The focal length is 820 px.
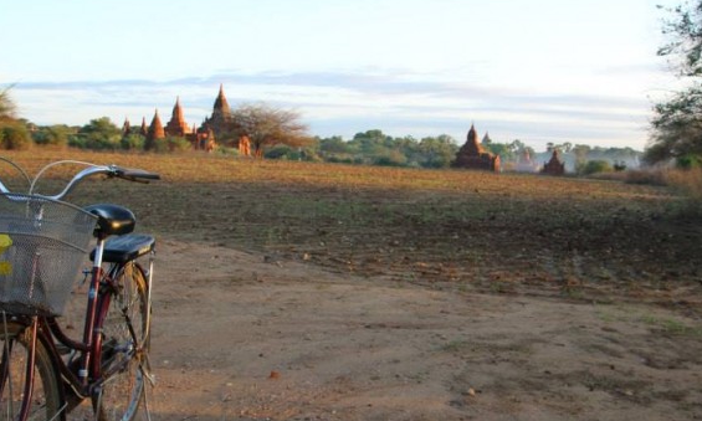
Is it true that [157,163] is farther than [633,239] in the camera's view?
Yes

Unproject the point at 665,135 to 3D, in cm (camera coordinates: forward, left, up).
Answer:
(1567, -593, 141)

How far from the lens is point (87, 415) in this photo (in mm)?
3910

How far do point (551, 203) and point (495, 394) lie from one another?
18801 millimetres

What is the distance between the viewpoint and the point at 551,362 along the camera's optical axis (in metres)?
5.17

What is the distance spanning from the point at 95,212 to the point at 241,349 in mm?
2333

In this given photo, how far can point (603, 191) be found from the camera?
32.3 metres

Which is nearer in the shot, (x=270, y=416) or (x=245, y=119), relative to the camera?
(x=270, y=416)

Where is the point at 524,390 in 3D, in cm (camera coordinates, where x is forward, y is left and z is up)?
(456, -97, -100)

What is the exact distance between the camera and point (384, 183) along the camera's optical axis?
29.2 m

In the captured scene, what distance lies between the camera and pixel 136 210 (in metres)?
14.8

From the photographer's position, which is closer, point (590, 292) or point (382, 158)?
point (590, 292)

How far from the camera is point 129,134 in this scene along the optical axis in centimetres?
6781

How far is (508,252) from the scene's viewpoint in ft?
36.0

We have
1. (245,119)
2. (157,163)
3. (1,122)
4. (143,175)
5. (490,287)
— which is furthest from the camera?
(245,119)

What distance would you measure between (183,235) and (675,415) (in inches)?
315

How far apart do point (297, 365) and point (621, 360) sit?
212cm

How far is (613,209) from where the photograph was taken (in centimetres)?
2142

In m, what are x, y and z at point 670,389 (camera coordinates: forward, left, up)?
(4.77, -1.84, -1.03)

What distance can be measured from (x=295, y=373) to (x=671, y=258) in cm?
819

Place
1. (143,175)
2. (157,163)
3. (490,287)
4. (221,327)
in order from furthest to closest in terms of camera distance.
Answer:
(157,163)
(490,287)
(221,327)
(143,175)

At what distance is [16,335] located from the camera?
2.66 m

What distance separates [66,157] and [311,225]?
98.0 feet
